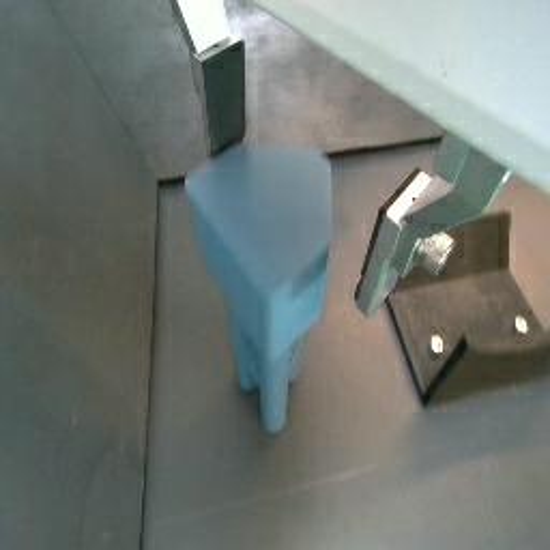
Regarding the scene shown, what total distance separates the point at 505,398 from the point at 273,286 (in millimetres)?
238

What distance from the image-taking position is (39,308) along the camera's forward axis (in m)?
0.216

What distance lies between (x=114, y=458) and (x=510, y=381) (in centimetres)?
28.9

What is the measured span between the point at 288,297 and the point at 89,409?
0.162 metres

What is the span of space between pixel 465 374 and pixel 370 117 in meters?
0.243

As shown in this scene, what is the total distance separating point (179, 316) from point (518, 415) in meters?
0.277

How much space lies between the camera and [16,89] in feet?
0.875

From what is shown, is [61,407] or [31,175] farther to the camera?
[31,175]

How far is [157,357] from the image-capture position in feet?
0.911

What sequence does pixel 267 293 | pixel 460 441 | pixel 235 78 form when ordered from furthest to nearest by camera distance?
pixel 460 441
pixel 235 78
pixel 267 293

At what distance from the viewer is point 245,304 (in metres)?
0.143

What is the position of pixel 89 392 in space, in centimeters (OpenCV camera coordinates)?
(-11.9, 5.7, 22.1)

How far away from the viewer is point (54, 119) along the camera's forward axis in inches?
11.22

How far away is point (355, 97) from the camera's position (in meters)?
0.377

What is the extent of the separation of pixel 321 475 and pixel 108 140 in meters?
0.296

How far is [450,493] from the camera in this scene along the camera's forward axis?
230mm

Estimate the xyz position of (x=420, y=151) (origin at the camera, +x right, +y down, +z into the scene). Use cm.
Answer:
(18.0, -11.2, 39.7)

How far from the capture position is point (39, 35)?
0.309m

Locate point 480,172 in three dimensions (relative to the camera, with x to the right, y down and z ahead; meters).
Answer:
(0.055, -0.020, 0.087)

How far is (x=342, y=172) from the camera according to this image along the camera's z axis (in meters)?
0.380

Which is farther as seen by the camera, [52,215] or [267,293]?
[52,215]

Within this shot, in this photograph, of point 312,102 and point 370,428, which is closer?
point 370,428

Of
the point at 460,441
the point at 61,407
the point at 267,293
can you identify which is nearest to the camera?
the point at 267,293
